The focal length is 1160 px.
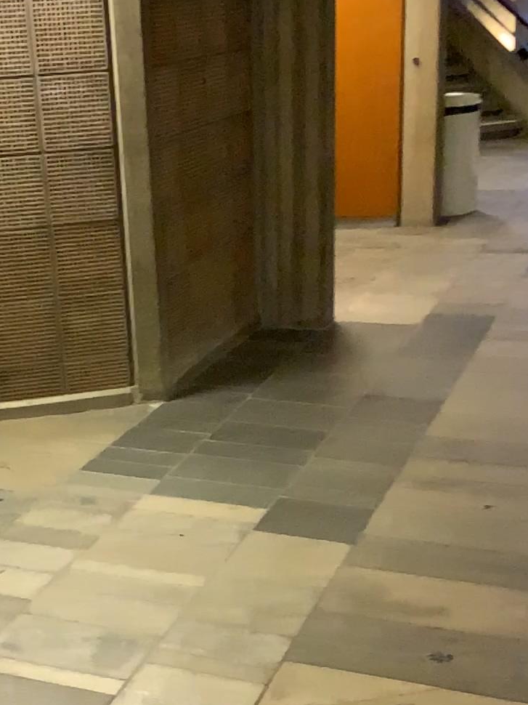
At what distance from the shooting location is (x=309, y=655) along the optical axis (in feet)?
8.66

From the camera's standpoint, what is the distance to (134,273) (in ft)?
14.0

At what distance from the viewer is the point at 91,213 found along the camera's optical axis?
13.7 ft

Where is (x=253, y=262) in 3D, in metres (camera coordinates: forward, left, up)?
(5.02, 0.04, 0.38)

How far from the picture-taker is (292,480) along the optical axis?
3612 millimetres

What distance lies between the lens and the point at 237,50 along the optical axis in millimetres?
4768

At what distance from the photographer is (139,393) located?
442 cm

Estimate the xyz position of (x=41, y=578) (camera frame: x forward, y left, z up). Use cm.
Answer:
(301, 59, -60)

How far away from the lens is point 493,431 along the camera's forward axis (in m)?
4.00

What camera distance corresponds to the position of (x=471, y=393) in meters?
4.39

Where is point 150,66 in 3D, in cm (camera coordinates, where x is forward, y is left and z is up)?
(441, 43, 107)

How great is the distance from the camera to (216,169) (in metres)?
4.78
